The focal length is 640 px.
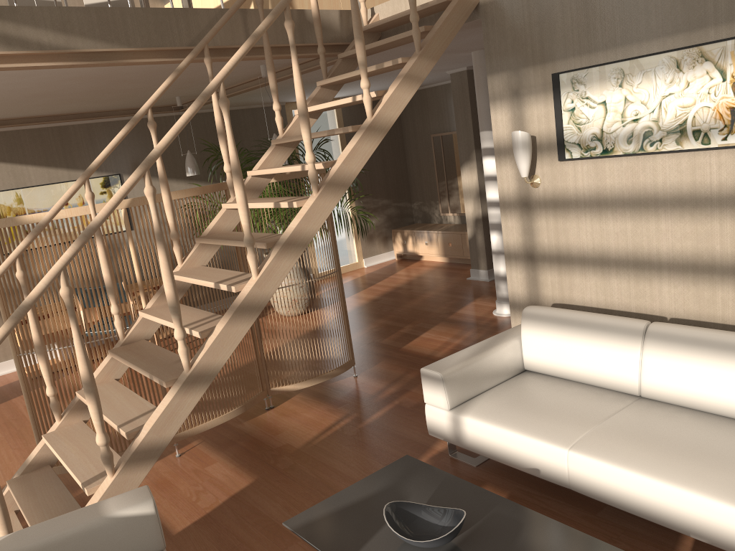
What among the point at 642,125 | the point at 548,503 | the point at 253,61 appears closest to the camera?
the point at 548,503

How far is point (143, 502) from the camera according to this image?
2393 millimetres

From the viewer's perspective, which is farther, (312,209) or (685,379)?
(312,209)

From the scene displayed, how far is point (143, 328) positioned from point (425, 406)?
5.49ft

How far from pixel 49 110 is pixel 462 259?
5.13 m

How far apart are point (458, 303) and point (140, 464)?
14.2 feet

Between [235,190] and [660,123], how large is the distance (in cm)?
211

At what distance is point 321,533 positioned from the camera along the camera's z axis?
251 centimetres

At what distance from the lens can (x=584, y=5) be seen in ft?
11.0

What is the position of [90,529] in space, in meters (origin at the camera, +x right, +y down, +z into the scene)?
(-1.00, 0.92, 2.29)

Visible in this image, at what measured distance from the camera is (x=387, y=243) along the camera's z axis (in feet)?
31.1

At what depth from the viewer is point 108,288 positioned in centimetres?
354

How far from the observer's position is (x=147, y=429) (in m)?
2.79

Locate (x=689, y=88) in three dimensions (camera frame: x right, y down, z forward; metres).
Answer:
(1.53, -0.89, 3.02)

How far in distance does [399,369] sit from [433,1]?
8.72ft

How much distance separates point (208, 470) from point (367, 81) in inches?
95.7

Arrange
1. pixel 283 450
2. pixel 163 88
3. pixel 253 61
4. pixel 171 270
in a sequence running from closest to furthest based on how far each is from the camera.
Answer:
pixel 171 270
pixel 163 88
pixel 283 450
pixel 253 61

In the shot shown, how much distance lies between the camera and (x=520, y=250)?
4062 millimetres

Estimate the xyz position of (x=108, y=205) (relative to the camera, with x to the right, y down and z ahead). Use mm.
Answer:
(-1065, -288, 2619)

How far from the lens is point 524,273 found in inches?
161

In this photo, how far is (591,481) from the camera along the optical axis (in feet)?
8.65

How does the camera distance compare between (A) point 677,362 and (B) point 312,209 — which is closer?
(A) point 677,362

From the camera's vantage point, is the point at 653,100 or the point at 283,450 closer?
the point at 653,100
